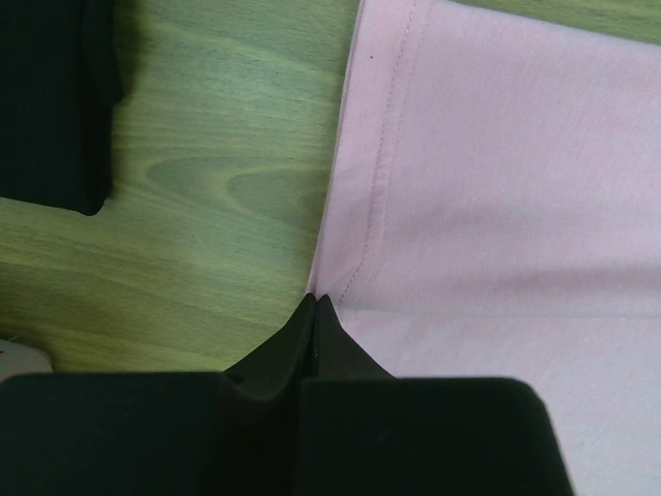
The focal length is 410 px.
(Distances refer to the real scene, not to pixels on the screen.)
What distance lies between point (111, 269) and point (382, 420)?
196 mm

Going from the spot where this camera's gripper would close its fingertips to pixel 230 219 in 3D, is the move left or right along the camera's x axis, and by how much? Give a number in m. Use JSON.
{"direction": "left", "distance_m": 0.040}

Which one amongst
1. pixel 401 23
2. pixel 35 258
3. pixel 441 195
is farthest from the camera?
pixel 35 258

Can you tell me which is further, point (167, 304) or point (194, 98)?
point (167, 304)

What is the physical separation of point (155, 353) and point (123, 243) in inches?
2.39

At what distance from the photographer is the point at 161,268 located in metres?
0.191

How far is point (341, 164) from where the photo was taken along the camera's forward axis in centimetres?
16.9

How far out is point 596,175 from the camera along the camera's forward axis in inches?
6.51

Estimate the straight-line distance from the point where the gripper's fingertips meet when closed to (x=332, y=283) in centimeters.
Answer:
3.5

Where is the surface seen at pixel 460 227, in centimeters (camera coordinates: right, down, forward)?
(5.5, -1.1, 17.5)

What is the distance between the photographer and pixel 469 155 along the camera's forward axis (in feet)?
0.543

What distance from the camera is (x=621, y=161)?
0.163m

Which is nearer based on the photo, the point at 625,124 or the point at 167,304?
the point at 625,124

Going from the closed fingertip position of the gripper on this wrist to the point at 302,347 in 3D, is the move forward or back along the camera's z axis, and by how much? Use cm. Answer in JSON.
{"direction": "back", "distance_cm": 5.5}

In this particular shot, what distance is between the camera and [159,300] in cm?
19.8

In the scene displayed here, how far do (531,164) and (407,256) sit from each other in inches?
2.50

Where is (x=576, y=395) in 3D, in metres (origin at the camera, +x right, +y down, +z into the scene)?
(0.125, 0.072, 0.205)

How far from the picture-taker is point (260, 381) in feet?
0.238

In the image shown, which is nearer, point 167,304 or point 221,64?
point 221,64

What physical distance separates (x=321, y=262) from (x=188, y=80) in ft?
0.306

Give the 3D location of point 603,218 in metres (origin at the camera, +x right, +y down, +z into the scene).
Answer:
(0.116, -0.015, 0.171)

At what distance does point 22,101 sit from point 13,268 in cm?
9.1

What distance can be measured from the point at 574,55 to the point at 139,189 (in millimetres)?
185

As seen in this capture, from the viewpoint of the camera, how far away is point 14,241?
0.190 m

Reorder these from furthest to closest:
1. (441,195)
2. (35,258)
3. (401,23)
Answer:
(35,258), (441,195), (401,23)

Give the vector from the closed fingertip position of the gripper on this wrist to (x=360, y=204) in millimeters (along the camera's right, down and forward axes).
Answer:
(18, -38, 25)

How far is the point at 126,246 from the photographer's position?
188 millimetres
